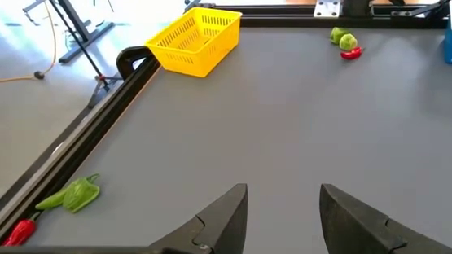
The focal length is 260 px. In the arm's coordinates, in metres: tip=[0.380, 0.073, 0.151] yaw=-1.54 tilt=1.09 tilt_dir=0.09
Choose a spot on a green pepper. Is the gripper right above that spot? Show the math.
Green pepper: at (76, 195)
Where the gripper would land: below the picture
Error right in the picture: about -0.236 m
Error up in the picture: about 0.100 m
Picture right, in the arm's axes = (cos(yaw), sin(yaw)) = (cos(-1.54), sin(-1.54)) = (0.031, -1.000)
Picture up, in the arm's axes = (-sin(yaw), cos(yaw)) = (1.000, 0.031)
Move = error right * picture right + error up * picture up = -0.236 * (0.031, -1.000) + 0.100 * (1.000, 0.031) = (0.093, 0.239) m
New position = tip + move = (0.380, 0.073) + (0.093, 0.239) = (0.473, 0.312) m
Distance to move = sqrt(0.093^2 + 0.239^2) = 0.256 m
Lined up (within 0.02 m)? 0.256 >= 0.02, so no
